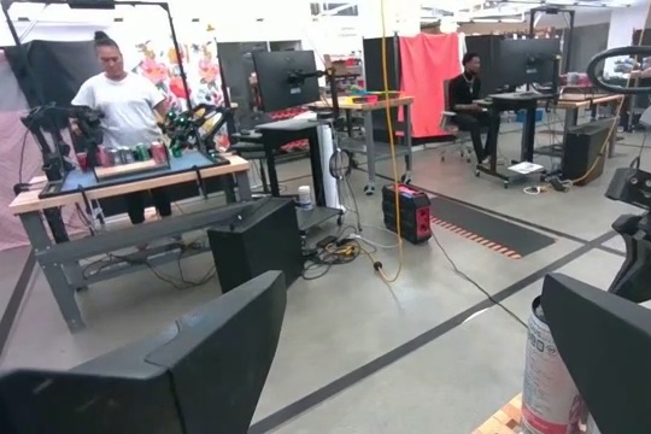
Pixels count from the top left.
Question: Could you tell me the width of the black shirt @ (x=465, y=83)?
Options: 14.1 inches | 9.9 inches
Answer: 14.1 inches

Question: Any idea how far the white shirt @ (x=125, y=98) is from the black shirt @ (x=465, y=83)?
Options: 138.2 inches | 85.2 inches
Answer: 138.2 inches

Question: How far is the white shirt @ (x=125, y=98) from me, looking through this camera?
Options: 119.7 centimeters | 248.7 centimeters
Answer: 248.7 centimeters

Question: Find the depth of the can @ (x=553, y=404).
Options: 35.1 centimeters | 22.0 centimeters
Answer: 35.1 centimeters

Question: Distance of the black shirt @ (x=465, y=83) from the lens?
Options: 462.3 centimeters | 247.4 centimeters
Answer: 462.3 centimeters

